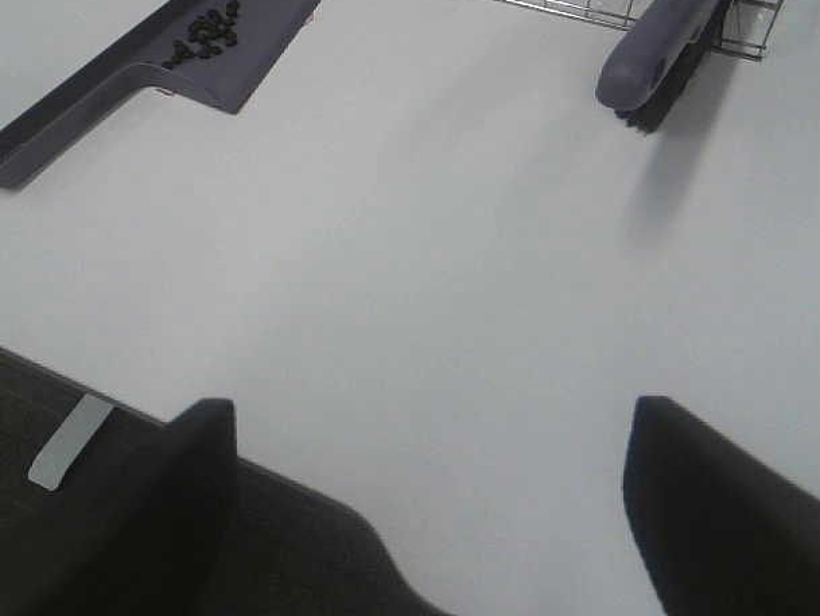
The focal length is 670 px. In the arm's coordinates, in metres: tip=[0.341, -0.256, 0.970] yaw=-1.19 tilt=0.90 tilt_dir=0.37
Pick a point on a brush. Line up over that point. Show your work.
Brush: pixel (651, 69)
Going straight down, the gripper lands at: (413, 592)
Error right in the picture ≈ 0.119 m
Error up in the picture ≈ 0.230 m
Picture right, in the arm's axes = (cos(yaw), sin(yaw)) = (cos(-1.19), sin(-1.19)) = (0.372, -0.928)
Picture up, in the arm's axes = (-sin(yaw), cos(yaw)) = (0.928, 0.372)
Move = error right × picture right + error up × picture up = 0.119 × (0.372, -0.928) + 0.230 × (0.928, 0.372) = (0.258, -0.025) m
Goal = tip + move = (0.341, -0.256) + (0.258, -0.025) = (0.599, -0.281) m
Length of the move = √(0.258² + (-0.025)²) = 0.259 m
Lined up before the move (within 0.02 m)? 0.259 ≥ 0.02, so no
